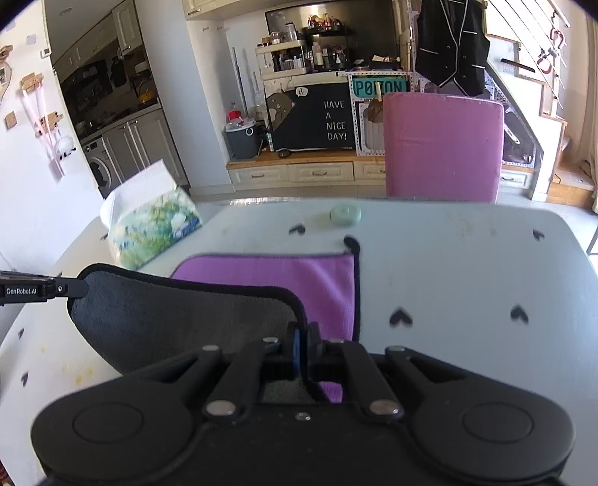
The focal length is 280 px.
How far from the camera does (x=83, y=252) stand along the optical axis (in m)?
0.533

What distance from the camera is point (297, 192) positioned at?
198.8cm

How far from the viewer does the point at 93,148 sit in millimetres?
2084

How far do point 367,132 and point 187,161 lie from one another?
1.453 metres

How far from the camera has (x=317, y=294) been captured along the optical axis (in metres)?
0.335

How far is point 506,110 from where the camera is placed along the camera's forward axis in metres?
1.245

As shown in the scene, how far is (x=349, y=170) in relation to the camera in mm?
1863

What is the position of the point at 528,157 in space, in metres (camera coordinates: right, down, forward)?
(1.598, -0.729, 1.409)

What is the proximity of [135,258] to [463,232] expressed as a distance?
54.8cm

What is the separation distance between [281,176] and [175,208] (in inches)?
64.80

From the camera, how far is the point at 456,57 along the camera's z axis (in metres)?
1.088

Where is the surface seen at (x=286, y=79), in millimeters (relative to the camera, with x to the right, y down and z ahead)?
(-121, -1203, 1579)

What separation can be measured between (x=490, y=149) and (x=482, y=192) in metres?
0.287

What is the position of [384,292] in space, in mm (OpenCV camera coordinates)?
(97, 41, 329)

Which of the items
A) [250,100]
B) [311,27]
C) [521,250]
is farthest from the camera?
[250,100]

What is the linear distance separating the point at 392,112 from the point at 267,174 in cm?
105.5

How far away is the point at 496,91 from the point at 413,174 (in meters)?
0.838

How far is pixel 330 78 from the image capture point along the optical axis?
59.19 inches

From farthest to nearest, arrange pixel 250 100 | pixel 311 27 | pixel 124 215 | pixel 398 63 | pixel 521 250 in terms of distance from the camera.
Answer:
pixel 250 100 → pixel 398 63 → pixel 311 27 → pixel 124 215 → pixel 521 250

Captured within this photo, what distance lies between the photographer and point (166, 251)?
0.466 m

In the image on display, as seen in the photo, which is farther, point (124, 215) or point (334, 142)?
point (334, 142)

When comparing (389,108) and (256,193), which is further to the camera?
(256,193)

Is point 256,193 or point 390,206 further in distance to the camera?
point 256,193
